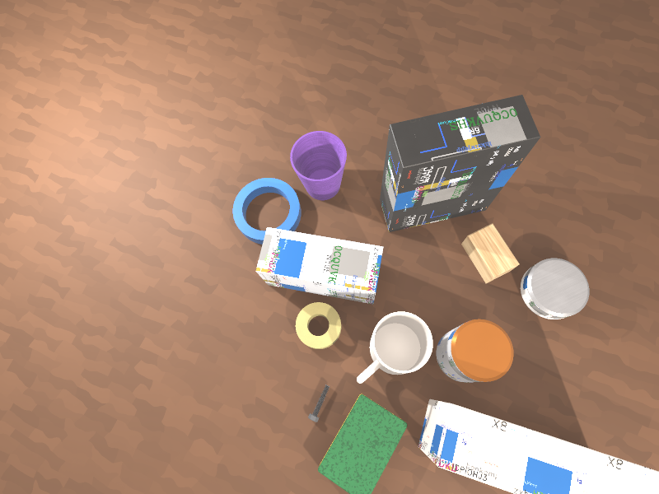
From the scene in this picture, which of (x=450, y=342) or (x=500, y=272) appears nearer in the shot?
(x=450, y=342)

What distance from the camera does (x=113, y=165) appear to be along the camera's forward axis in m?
0.753

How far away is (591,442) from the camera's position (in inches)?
22.91

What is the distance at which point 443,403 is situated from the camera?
509 mm

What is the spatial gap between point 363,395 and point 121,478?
0.355m

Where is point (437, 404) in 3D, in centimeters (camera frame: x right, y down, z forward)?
(13.5, 19.6, 54.0)

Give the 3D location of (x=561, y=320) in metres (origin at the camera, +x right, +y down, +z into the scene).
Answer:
(0.337, 0.107, 0.632)

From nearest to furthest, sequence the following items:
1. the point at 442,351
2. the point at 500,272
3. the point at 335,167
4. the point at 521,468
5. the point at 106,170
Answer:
1. the point at 521,468
2. the point at 442,351
3. the point at 500,272
4. the point at 335,167
5. the point at 106,170

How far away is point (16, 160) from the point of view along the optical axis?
30.21 inches

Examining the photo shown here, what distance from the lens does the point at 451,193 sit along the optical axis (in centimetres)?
58.5

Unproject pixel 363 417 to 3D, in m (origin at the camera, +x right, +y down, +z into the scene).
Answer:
(0.046, 0.229, 0.584)

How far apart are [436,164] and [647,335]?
0.419 meters

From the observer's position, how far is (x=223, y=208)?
0.716 meters

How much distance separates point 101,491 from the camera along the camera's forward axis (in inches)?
23.55

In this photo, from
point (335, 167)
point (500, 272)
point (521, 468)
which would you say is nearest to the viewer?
point (521, 468)

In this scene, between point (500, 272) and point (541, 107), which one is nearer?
point (500, 272)

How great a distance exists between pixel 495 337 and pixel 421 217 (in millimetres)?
210

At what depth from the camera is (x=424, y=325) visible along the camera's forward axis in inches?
21.60

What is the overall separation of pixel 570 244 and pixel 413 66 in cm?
40.4

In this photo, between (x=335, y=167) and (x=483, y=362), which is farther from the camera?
(x=335, y=167)

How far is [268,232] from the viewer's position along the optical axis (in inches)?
23.84

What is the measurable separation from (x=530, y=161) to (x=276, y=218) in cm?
42.5

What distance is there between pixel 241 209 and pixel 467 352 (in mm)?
394
